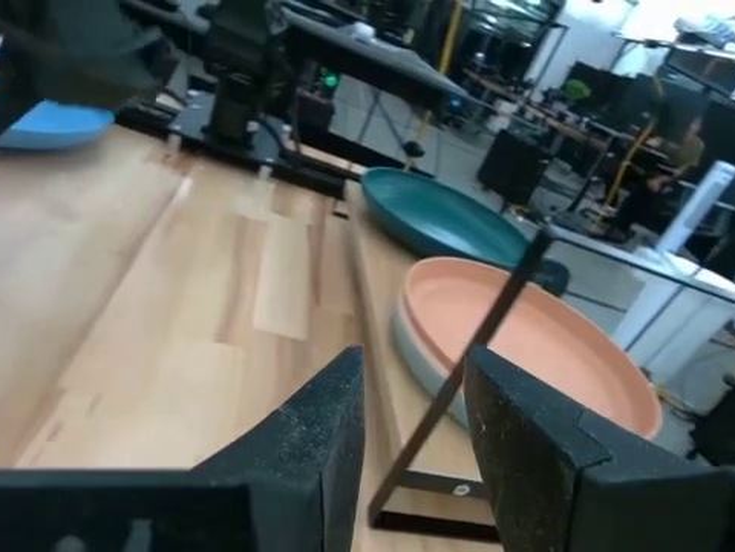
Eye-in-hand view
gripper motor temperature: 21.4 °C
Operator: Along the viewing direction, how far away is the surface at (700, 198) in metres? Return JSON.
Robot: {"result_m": 3.327}
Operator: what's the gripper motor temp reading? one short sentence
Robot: The gripper motor is at 21.4 °C.
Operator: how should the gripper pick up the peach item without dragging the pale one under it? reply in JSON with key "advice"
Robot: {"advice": "Pinch only the peach rim, lift slowly and keep it level so the pale one stays put."}
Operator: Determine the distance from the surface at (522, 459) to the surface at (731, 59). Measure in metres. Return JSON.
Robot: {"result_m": 4.699}
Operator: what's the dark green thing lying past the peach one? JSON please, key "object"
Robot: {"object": "plate"}
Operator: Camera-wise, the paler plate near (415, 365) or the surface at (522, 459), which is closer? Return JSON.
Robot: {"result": "surface at (522, 459)"}
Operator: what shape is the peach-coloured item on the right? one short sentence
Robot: It's round, with a raised rim.
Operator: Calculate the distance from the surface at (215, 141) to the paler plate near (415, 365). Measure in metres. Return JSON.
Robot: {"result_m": 0.414}
